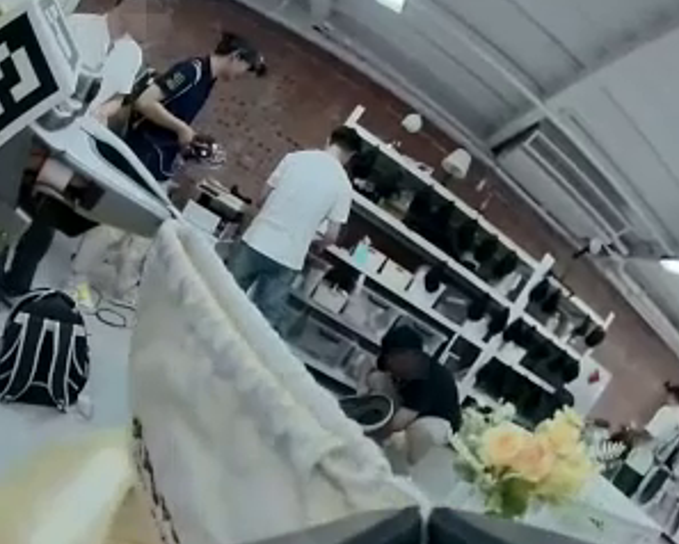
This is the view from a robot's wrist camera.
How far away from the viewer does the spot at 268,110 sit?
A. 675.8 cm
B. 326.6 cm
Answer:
B
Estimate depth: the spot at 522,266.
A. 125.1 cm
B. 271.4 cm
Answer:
B
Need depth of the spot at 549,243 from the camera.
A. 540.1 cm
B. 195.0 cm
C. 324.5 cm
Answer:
C
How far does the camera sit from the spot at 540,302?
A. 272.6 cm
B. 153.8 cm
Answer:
A
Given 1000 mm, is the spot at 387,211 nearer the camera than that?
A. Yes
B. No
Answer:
B
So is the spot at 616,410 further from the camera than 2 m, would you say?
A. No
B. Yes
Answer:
B
